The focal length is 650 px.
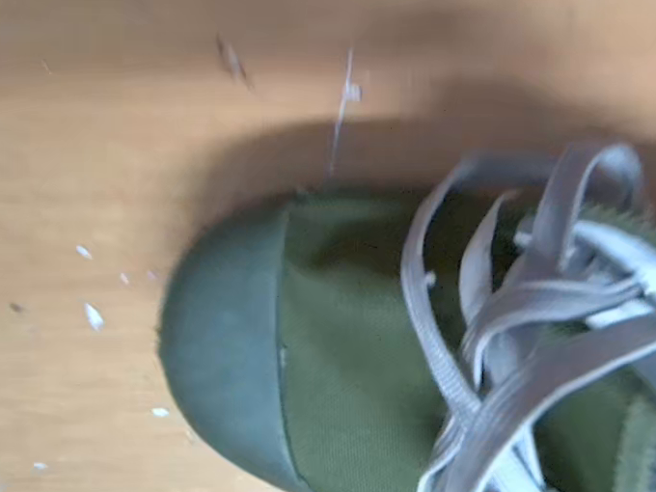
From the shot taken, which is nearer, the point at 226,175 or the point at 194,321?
the point at 194,321

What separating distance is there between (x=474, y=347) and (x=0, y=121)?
18.1 centimetres

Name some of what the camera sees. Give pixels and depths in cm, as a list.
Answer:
- green shoe (369,365): 19.3 cm

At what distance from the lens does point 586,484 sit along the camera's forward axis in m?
0.155

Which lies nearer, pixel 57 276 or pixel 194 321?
pixel 194 321

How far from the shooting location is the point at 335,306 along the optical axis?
19.3cm

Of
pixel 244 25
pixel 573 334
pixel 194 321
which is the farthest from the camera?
pixel 244 25

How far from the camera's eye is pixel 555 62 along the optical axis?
0.221 meters

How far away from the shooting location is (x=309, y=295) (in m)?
0.196

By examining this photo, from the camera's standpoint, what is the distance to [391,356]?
18.9 centimetres

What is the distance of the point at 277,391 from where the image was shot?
203mm

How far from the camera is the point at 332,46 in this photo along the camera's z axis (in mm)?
230

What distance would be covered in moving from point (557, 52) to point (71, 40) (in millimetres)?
168

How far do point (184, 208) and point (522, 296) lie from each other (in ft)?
0.443

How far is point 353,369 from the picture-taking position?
19.5cm

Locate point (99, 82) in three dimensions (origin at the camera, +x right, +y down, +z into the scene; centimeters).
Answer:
(-7.4, -5.3, 24.1)

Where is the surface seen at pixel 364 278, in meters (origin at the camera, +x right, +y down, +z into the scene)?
(0.012, 0.008, 0.190)

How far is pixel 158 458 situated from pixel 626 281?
17.7 cm
